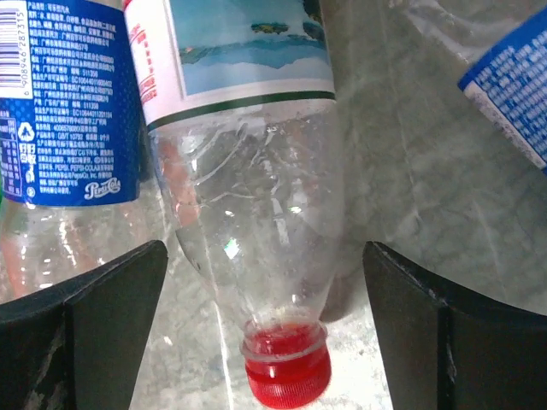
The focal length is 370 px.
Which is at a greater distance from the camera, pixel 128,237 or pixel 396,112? Between pixel 396,112 and pixel 128,237, the one that lies farther from the camera is pixel 128,237.
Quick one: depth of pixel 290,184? As far as I can tell, pixel 290,184 is 4.5 inches from the camera.
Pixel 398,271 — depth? The distance between the lens and pixel 398,271 is 4.2 inches.
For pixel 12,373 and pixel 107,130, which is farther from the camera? Between pixel 107,130 and pixel 12,373, the one that lies farther from the camera is pixel 107,130.
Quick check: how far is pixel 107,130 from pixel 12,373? Pixel 107,130 and pixel 12,373 sit about 3.9 inches from each other.
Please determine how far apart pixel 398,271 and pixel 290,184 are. As the crow flies, pixel 398,271 to pixel 290,184 is 1.6 inches.
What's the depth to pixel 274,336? Pixel 274,336 has a depth from the camera of 4.9 inches.
